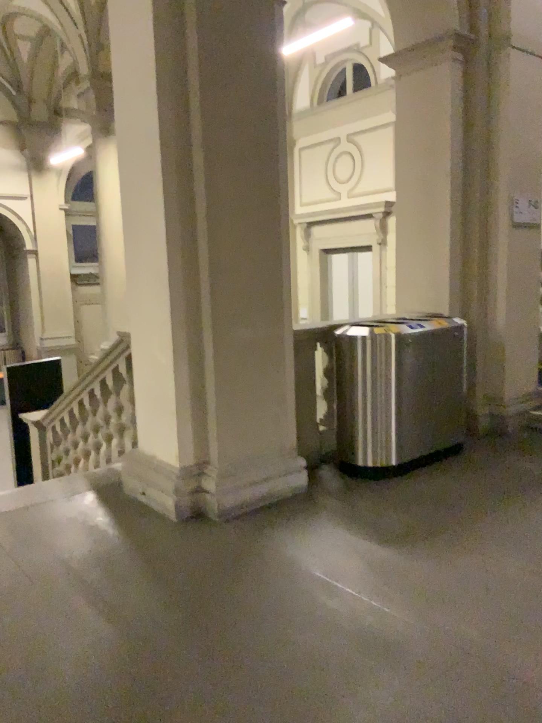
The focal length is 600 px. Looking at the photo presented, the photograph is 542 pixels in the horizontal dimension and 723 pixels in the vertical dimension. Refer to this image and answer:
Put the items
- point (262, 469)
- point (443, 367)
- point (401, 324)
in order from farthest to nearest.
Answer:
1. point (443, 367)
2. point (401, 324)
3. point (262, 469)

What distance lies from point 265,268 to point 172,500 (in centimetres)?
148

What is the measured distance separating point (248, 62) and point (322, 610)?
2.92m

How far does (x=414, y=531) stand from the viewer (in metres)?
3.24

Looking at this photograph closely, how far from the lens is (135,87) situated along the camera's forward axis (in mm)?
3395

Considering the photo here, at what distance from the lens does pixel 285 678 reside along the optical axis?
2088 millimetres

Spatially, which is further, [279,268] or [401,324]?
[401,324]

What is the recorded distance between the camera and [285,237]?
12.5 ft

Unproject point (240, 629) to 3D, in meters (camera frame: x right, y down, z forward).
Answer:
(-0.12, 1.09, 2.38)

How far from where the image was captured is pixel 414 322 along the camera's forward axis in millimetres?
4133

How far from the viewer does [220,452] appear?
140 inches

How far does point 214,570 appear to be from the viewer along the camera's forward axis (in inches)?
113

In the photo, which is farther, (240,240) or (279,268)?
(279,268)

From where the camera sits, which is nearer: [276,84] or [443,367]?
[276,84]

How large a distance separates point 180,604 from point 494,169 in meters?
4.08

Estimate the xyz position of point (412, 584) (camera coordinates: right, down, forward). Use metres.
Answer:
(0.63, 1.03, 2.68)

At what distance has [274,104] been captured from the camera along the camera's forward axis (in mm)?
3670

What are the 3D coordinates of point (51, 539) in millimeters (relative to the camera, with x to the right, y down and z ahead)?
(-1190, 1010, 3273)

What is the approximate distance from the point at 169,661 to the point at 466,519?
6.17 feet

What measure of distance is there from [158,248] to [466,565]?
7.58ft

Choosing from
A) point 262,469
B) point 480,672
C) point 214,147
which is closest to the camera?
point 480,672

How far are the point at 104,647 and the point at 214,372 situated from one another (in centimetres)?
160

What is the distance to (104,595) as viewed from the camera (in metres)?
2.66
